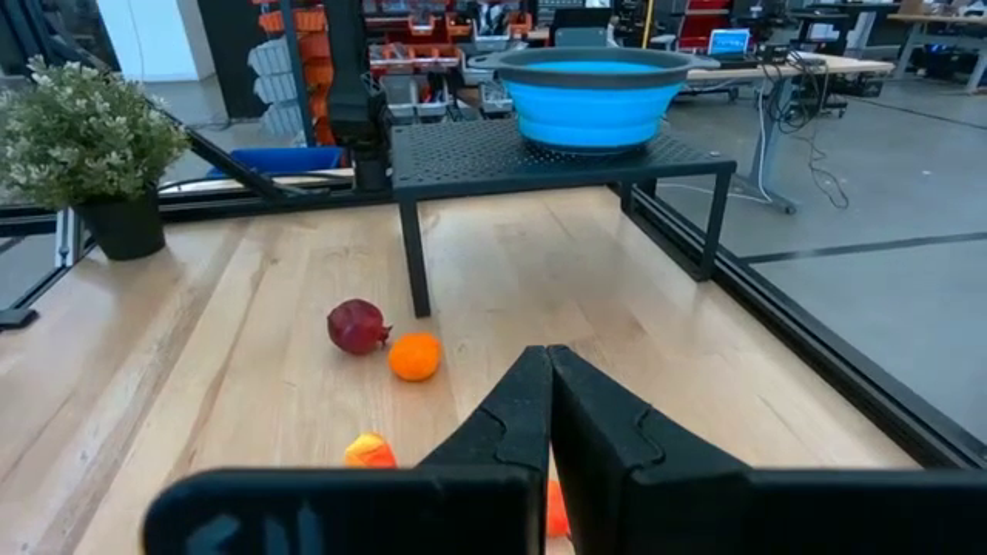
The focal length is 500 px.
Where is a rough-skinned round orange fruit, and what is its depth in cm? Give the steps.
Pixel: (417, 352)
Edge pixels: (389, 356), (440, 356)
Size in pixels = 440 - 389 = 51 px
Actual size ≈ 4.1 cm
Distance from the camera = focal length * actual size / size in pixels = 500 * 4.1 / 51 = 40.2 cm
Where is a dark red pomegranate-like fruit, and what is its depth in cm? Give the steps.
Pixel: (358, 330)
Edge pixels: (341, 303), (372, 351)
Size in pixels = sqrt((372 - 341)^2 + (351 - 303)^2) = 57 px
Actual size ≈ 4.9 cm
Distance from the camera = focal length * actual size / size in pixels = 500 * 4.9 / 57 = 43.0 cm
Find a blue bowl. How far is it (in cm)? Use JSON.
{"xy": [591, 93], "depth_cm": 43.0}
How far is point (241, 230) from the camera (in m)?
0.675
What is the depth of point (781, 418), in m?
0.372
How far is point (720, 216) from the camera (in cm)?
49.9
